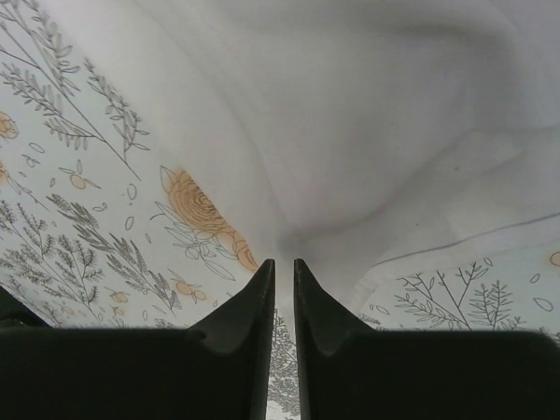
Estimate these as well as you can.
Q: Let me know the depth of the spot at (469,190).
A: 13.9 cm
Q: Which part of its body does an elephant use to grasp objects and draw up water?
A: An elephant uses its trunk to grasp objects and draw up water.
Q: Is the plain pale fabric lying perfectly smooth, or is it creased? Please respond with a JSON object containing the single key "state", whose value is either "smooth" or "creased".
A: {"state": "creased"}
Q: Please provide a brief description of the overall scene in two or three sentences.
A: A plain, pale piece of thin fabric lies loosely over a white surface printed with grey leafy sprigs and orange flowers. The dark jaws of a gripper extend into view from the bottom edge.
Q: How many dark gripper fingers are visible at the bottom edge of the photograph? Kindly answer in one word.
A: Two
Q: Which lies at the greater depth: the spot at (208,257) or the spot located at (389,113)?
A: the spot at (208,257)
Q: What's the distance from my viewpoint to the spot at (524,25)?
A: 10.5 cm
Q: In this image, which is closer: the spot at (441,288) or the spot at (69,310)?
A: the spot at (441,288)
